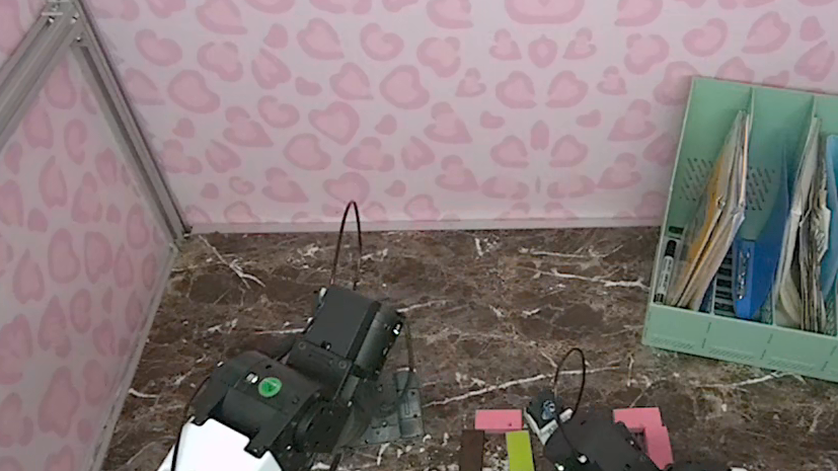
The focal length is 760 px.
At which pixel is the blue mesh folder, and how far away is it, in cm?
(755, 265), 117.2 cm
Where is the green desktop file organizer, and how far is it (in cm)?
(794, 230), 93.2 cm
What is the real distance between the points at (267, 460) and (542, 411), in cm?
34.5
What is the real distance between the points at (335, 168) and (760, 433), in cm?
73.7
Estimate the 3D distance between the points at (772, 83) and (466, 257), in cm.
51.8
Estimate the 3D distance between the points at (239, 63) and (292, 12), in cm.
12.0
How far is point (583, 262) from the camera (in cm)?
118.8
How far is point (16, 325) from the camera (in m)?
0.887
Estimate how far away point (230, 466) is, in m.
0.473
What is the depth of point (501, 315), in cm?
112.9
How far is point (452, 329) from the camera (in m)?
1.114
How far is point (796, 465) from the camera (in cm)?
96.6
